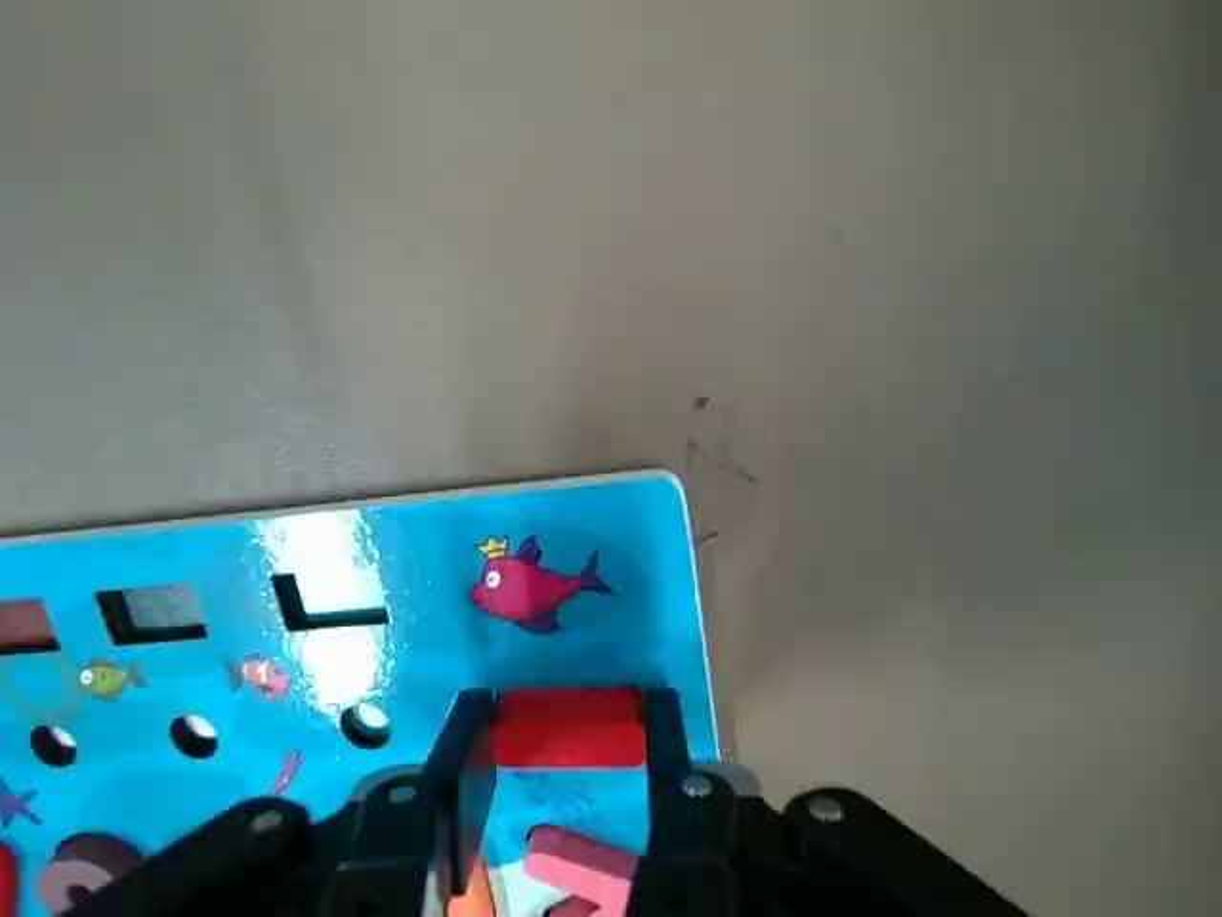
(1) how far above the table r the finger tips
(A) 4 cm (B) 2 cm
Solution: (B) 2 cm
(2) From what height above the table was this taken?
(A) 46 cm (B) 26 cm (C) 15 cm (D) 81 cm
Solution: (C) 15 cm
